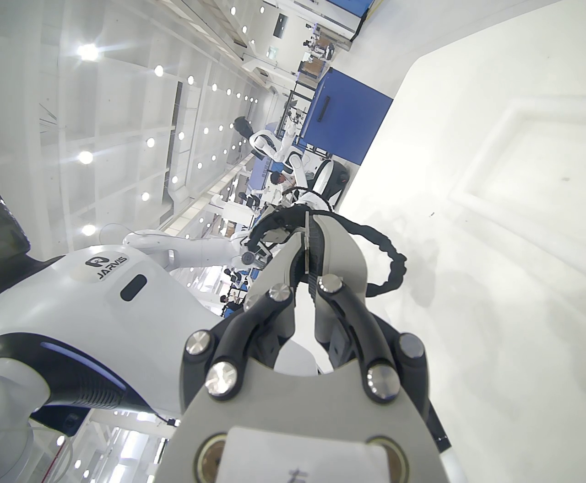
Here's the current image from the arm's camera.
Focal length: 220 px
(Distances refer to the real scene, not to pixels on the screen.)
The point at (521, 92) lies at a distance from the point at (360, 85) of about 1.090 m.
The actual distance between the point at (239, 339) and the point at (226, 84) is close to 7.553 m.
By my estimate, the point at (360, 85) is 1.207 m from the camera.
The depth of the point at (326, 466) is 0.042 m.
